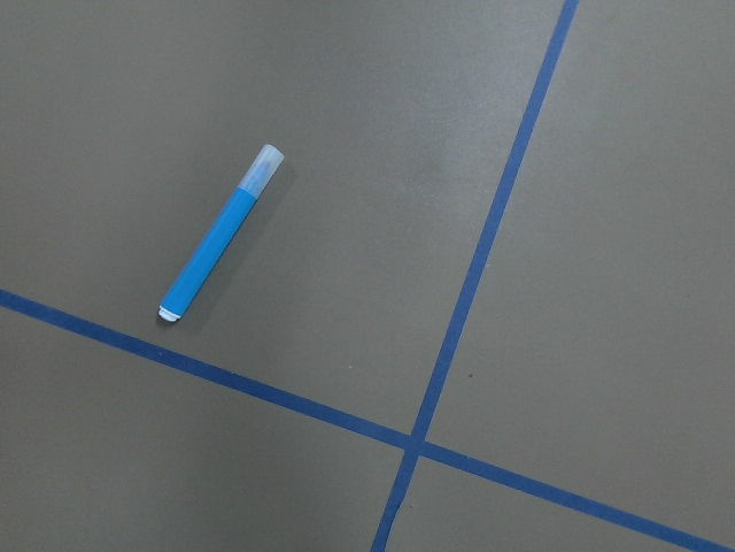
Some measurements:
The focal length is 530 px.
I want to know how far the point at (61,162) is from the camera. 0.353 metres
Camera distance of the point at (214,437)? 0.347 metres
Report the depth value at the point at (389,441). 0.358 metres
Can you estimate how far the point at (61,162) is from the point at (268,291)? 0.162 metres
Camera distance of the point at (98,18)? 0.365 metres
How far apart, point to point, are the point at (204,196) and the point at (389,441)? 0.208 metres
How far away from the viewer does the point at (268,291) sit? 0.359 metres
